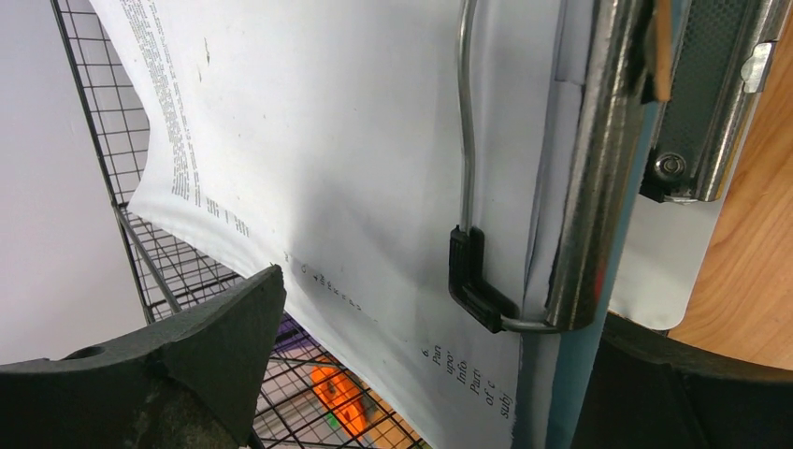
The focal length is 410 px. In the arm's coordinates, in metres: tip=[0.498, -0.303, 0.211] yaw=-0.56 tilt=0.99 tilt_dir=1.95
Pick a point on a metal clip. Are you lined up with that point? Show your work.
Metal clip: pixel (598, 159)
Going straight down, the gripper lands at: (400, 275)
Offset right in the image ≈ 0.076 m
Offset up in the image ≈ 0.059 m
Image right, in the arm's axes = (cos(yaw), sin(yaw)) = (cos(-0.56), sin(-0.56)) = (0.847, -0.531)
Image up, in the arm's axes = (-sin(yaw), cos(yaw)) = (0.531, 0.847)
Move = offset right × image right + offset up × image up = 0.076 × (0.847, -0.531) + 0.059 × (0.531, 0.847) = (0.096, 0.010) m
New position = tip + move = (0.498, -0.303) + (0.096, 0.010) = (0.594, -0.293) m
Length of the move = √(0.096² + 0.010²) = 0.097 m
Lined up (within 0.02 m)? 0.097 ≥ 0.02, so no
